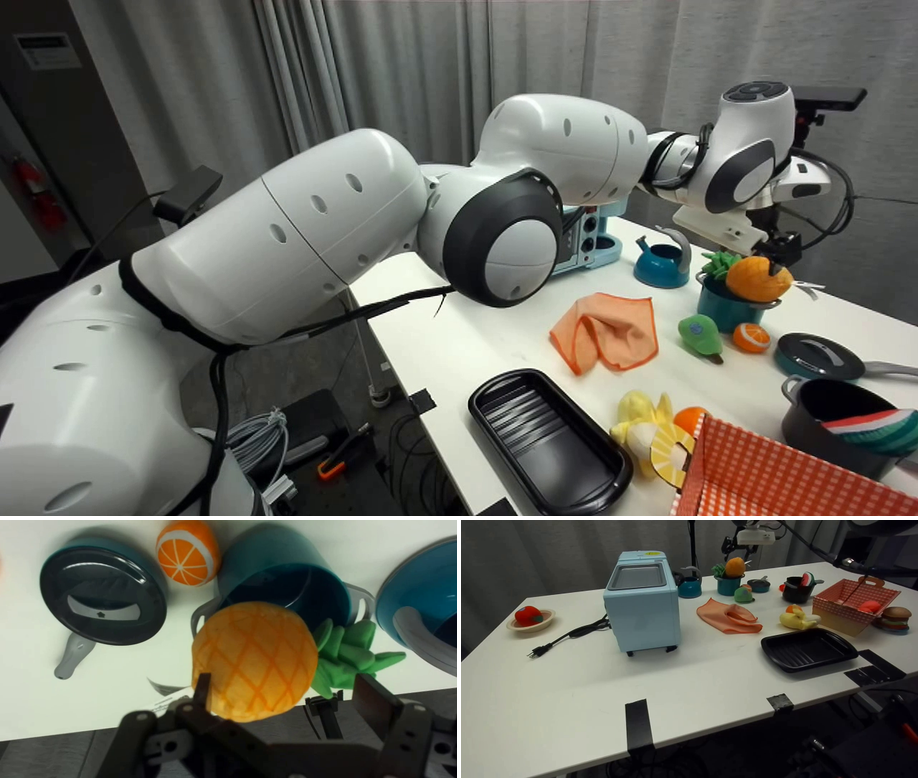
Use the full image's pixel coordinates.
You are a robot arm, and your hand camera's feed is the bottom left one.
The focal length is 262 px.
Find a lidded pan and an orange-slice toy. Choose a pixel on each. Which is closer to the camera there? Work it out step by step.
Lidded pan: pixel (103, 599), depth ≈ 23.9 cm
Orange-slice toy: pixel (185, 554), depth ≈ 20.6 cm
Depths: 20.6 < 23.9
Answer: orange-slice toy
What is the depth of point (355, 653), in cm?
20.1
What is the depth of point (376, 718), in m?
0.134
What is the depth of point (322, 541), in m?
0.251
